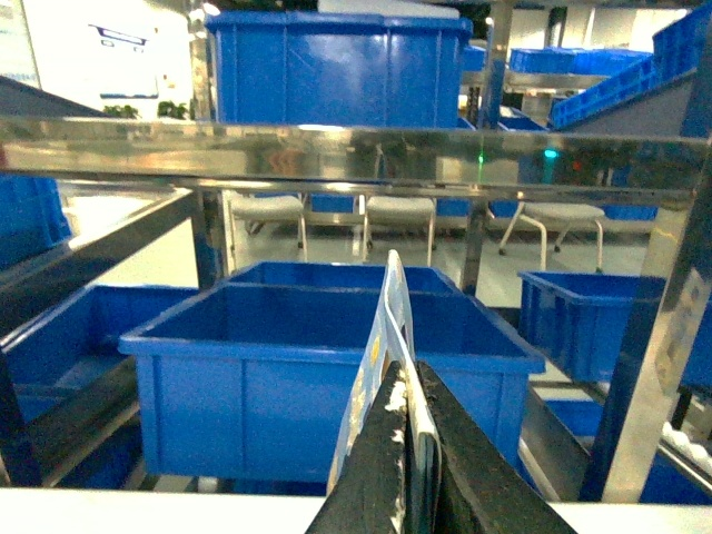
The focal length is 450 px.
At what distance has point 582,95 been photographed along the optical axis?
2.906 feet

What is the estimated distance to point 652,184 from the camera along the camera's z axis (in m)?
0.337

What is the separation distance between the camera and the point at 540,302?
103.6cm

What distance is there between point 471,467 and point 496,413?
1.565ft

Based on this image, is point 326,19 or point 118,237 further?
point 118,237

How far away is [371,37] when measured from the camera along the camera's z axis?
1.923 feet

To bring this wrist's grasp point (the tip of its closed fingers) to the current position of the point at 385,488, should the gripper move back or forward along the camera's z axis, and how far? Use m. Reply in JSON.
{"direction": "back", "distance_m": 0.036}

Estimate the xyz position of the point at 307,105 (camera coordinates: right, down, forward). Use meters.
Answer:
(-0.080, -0.235, 0.611)

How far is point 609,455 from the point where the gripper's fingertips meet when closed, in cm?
43.9

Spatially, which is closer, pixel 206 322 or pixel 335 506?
pixel 335 506

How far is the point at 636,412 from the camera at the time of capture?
1.352 ft

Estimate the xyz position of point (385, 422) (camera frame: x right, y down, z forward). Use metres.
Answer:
(0.003, 0.025, 0.076)

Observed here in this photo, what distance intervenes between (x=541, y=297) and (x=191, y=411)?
0.802m

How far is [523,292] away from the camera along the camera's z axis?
1136 mm

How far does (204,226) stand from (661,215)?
0.995m

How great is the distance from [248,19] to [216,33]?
49 mm

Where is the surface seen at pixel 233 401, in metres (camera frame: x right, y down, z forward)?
(-0.150, 0.141, 0.504)

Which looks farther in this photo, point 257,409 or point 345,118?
point 345,118

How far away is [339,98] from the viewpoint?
60.8 cm

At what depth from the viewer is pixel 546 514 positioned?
6.0 centimetres

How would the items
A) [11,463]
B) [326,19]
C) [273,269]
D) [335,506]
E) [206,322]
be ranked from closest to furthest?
[335,506]
[11,463]
[326,19]
[206,322]
[273,269]

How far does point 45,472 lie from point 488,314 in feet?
2.078

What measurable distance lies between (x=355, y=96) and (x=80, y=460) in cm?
61.1

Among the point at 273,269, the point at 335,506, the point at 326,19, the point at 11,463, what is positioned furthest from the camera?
the point at 273,269

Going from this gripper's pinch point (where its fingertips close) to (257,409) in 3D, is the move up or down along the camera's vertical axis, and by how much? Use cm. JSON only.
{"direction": "down", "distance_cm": 12.9}

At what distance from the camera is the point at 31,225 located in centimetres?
65.0

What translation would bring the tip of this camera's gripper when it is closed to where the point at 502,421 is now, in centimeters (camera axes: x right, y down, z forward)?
(14.7, 14.3, 41.0)
